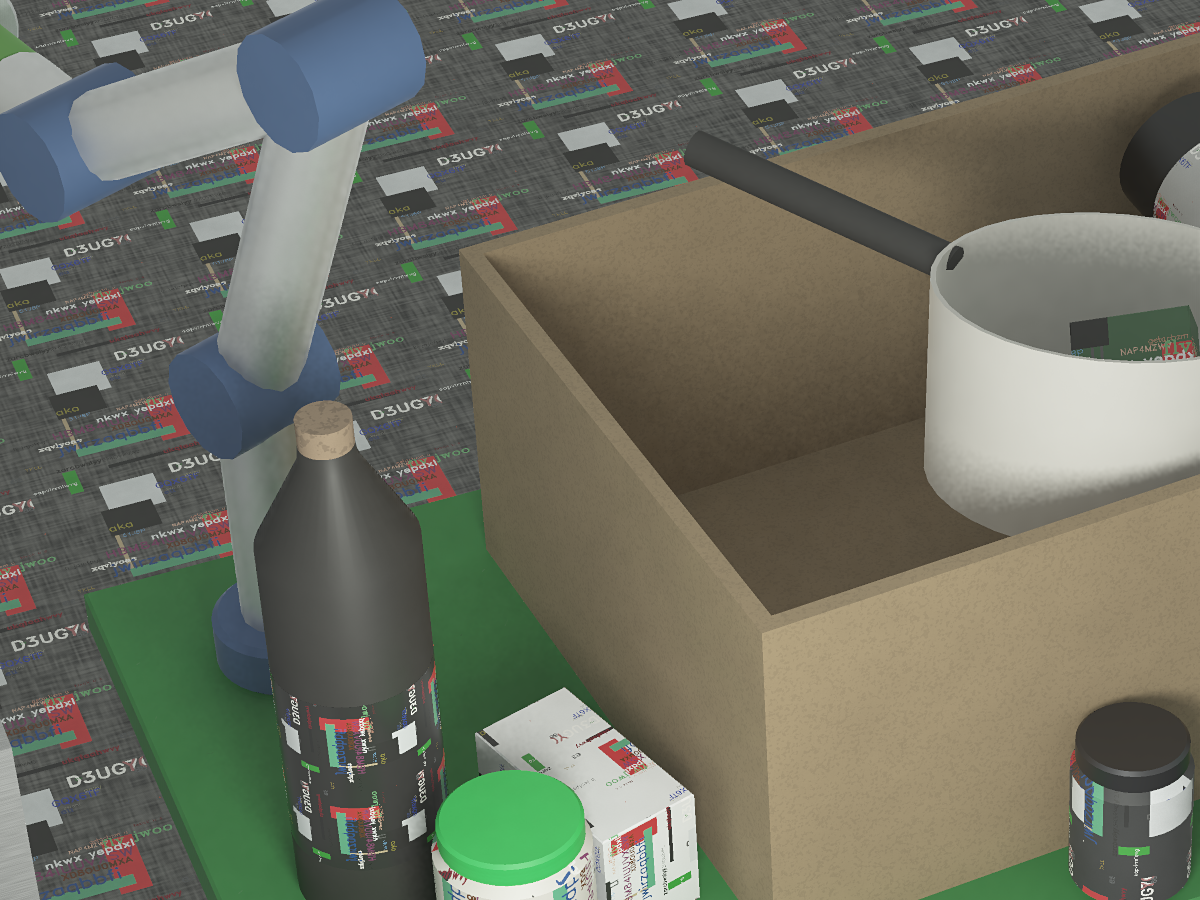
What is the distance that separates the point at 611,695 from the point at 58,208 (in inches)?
16.60

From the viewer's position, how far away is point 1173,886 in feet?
7.22

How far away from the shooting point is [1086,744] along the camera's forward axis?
216.9 centimetres

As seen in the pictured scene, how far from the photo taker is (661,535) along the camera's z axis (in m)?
2.17

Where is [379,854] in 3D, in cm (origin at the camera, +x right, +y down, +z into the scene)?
(-11.9, 21.8, 220.2)

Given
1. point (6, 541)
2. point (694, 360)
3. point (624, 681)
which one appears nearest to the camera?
point (624, 681)

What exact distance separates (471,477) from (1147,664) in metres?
1.97

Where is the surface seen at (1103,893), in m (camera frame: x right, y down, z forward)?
(0.272, 0.239, 2.201)

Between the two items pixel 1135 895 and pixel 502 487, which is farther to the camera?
pixel 502 487

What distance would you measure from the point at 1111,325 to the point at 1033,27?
2543 mm

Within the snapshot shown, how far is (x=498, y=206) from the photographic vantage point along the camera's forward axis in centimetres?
452.4

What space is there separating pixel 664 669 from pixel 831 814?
0.14 meters

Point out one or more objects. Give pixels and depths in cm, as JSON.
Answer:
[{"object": "box", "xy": [610, 793], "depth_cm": 219.3}, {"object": "bottle", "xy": [351, 670], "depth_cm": 212.5}]

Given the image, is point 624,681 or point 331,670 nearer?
point 331,670

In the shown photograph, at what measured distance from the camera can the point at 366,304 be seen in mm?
4383

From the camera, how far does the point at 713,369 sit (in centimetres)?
248.1

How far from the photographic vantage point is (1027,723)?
218.5 cm

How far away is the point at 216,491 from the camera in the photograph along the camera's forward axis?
4127 mm
